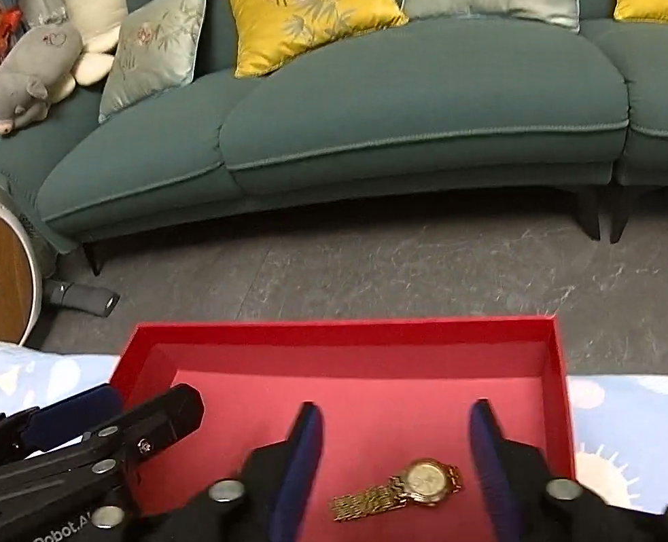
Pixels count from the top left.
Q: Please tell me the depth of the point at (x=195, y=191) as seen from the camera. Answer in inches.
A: 31.7 inches
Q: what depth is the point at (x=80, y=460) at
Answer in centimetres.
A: 9.0 centimetres
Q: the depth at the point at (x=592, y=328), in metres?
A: 0.605 metres
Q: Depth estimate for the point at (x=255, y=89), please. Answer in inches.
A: 31.5 inches
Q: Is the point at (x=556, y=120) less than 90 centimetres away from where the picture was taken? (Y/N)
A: Y
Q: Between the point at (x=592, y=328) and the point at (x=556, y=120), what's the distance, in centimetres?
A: 35.2 centimetres
